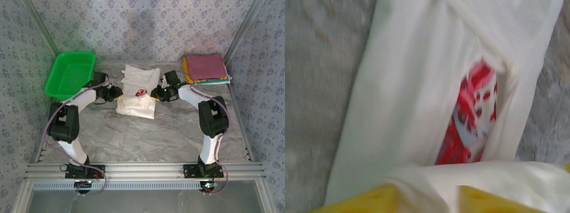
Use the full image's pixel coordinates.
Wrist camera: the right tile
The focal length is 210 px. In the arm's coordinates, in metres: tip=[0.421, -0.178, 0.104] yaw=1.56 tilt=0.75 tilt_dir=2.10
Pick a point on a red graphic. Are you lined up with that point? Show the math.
Red graphic: pixel (470, 122)
Going straight down, the gripper lands at: (359, 158)
Offset right in the image ~ 0.132 m
Offset up in the image ~ 0.018 m
Image right, in the arm's axes = (cos(yaw), sin(yaw)) = (cos(1.56), sin(1.56)) = (0.011, 1.000)
Image up, in the arm's axes = (-sin(yaw), cos(yaw)) = (-1.000, 0.011)
Move = offset right * image right + offset up * image up = 0.132 * (0.011, 1.000) + 0.018 * (-1.000, 0.011) = (-0.017, 0.132) m
Goal = tip + move = (0.421, -0.178) + (-0.017, 0.132) = (0.404, -0.046) m
Distance to move = sqrt((-0.017)**2 + 0.132**2) = 0.133 m
Lined up (within 0.02 m)? 0.133 >= 0.02, so no
